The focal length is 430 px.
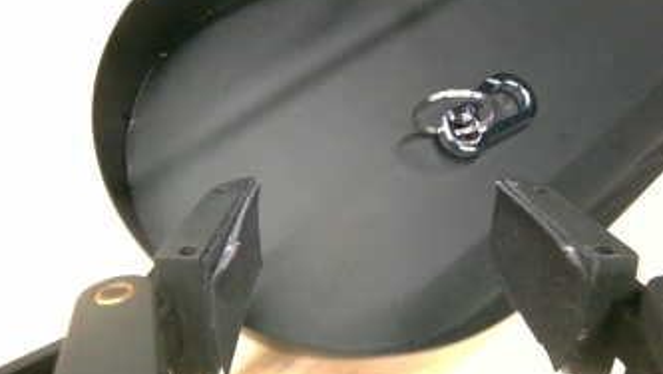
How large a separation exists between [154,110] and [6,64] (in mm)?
56

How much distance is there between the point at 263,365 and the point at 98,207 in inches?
2.81

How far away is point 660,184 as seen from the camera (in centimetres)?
17.3

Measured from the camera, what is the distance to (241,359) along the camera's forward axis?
0.412 ft

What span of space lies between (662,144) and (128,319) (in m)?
0.21

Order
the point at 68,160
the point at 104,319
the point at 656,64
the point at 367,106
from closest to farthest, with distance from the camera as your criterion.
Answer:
1. the point at 104,319
2. the point at 68,160
3. the point at 367,106
4. the point at 656,64

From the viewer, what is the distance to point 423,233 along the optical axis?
0.485ft

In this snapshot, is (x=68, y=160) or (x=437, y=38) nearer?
(x=68, y=160)

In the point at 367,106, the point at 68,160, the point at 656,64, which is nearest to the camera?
the point at 68,160

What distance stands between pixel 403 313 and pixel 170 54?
124mm

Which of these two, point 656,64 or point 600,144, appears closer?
point 600,144

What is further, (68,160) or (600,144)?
(600,144)

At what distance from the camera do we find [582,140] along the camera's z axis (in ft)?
0.57

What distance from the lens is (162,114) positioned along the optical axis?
150 millimetres

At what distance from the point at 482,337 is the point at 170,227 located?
0.345 feet

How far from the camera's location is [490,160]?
0.537 feet

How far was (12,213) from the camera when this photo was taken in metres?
0.13

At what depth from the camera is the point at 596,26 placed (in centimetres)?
20.2

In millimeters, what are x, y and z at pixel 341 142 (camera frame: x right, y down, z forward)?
(4, -16, 157)

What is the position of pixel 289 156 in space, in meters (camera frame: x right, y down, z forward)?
(-0.015, -0.011, 0.152)

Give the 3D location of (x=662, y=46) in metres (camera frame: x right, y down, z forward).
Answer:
(0.158, -0.067, 0.203)

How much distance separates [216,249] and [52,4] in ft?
0.49

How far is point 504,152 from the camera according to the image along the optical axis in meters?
0.17
